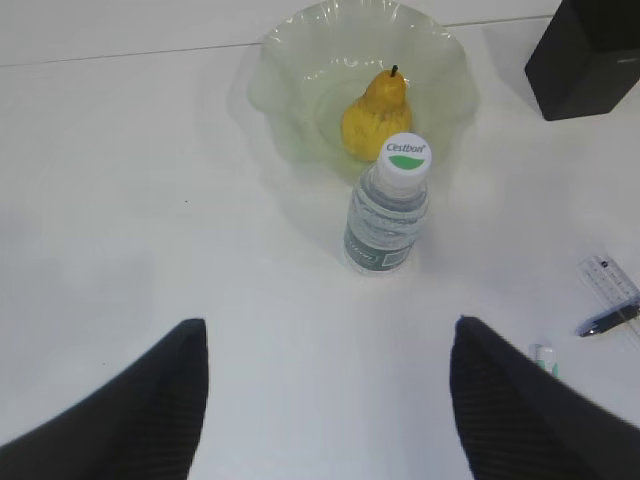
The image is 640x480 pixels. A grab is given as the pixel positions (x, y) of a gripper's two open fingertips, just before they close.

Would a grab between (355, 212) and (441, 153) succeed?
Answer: Yes

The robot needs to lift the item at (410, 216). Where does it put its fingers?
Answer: [[351, 174], [438, 198]]

